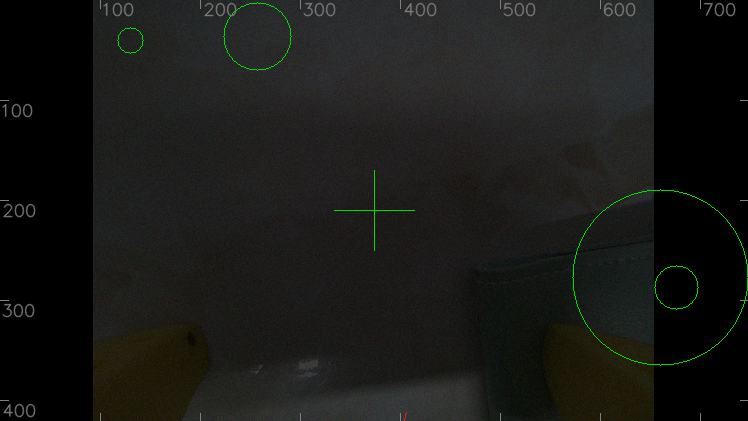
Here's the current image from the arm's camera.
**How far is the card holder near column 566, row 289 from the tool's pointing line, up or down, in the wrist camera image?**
0.6 in up.

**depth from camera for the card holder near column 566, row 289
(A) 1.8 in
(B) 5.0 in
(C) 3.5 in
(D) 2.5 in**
C

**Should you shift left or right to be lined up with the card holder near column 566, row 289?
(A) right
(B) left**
A

